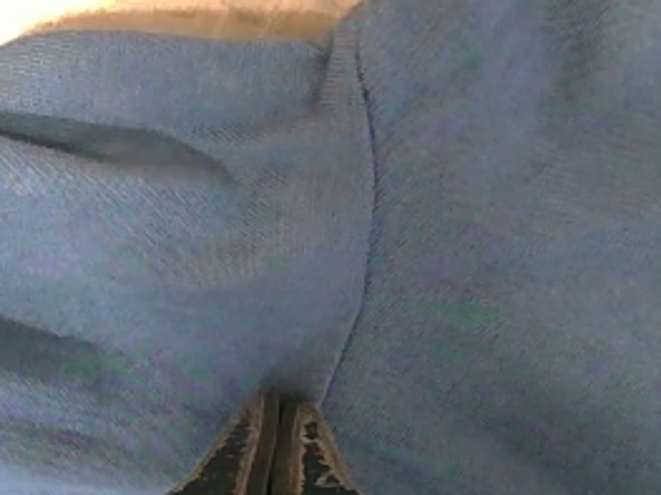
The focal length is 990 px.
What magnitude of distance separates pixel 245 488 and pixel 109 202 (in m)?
0.046

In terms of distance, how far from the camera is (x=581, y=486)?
0.156 metres

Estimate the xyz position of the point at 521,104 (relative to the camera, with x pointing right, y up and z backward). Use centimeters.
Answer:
(2.6, 1.9, -13.6)

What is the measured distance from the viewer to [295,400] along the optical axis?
0.143 metres

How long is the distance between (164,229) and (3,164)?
0.073 feet

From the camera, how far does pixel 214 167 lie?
0.441 feet

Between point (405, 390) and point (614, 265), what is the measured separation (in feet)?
0.118

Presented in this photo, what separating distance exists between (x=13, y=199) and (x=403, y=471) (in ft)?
0.231

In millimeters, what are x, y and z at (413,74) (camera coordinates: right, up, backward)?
(11, 23, -132)

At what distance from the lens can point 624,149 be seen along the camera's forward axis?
141mm

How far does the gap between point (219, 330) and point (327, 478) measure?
39 mm

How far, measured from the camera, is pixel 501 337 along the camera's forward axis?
0.478ft

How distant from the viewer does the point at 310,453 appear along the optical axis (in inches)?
4.61

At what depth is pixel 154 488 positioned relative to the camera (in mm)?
146

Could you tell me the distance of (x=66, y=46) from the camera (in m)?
0.129

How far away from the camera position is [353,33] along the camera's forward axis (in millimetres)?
131

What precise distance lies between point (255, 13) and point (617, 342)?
0.072m

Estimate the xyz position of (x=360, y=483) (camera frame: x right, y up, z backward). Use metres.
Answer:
(0.005, -0.037, -0.151)
